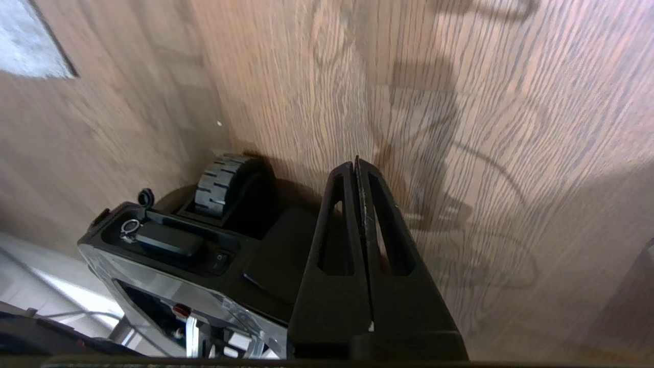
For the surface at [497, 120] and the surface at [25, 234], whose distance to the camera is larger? surface at [25, 234]
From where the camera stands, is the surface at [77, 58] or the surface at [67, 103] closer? surface at [77, 58]
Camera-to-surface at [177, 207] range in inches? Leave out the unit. 20.0
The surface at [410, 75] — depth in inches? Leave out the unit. 14.4
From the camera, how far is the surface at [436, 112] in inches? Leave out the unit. 15.1
